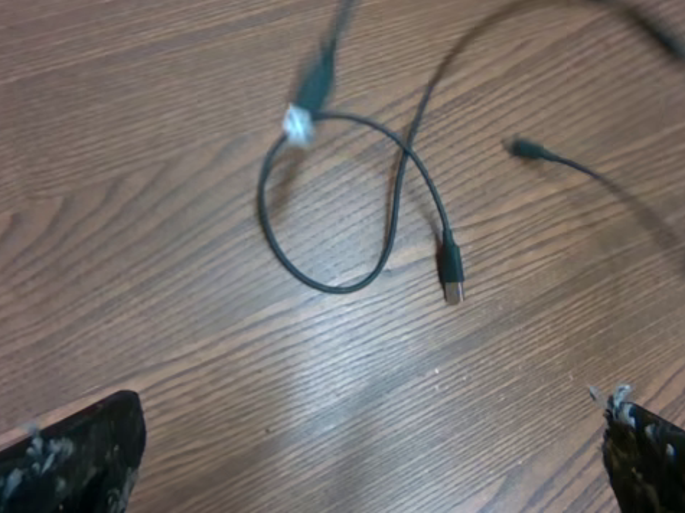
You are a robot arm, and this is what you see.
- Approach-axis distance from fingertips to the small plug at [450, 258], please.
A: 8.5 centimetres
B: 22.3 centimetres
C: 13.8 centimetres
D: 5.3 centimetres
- B
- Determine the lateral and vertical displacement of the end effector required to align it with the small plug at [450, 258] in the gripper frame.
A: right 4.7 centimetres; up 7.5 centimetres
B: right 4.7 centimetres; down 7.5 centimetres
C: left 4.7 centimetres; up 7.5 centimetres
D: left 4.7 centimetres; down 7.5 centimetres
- B
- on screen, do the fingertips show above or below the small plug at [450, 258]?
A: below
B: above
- A
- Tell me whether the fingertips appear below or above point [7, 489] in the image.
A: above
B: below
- A
